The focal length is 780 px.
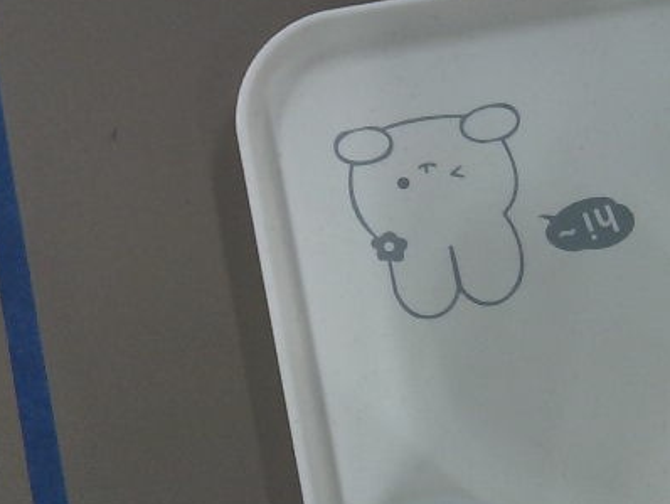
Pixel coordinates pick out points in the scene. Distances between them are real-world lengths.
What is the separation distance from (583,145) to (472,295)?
61 mm

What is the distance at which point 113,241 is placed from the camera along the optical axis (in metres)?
0.242

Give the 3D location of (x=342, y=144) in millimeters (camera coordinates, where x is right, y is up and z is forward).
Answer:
(2, 34, 249)

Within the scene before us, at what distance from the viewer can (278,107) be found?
24.8 cm

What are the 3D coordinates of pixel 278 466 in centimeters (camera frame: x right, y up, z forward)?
(-1.7, -6.4, 23.8)

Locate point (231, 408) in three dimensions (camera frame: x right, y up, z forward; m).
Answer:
(-0.031, -0.047, 0.239)

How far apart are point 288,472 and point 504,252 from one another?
95 mm

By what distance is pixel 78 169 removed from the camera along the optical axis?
9.59 inches

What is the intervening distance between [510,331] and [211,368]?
3.66 inches

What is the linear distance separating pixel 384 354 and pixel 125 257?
0.281 feet

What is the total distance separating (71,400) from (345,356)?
84 millimetres

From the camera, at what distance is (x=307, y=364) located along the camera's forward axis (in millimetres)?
240

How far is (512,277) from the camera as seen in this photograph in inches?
9.76

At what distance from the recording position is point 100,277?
0.240 m

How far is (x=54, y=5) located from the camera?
0.250 m

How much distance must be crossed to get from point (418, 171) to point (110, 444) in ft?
0.415

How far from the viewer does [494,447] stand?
0.241 metres

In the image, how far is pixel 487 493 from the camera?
0.786 ft
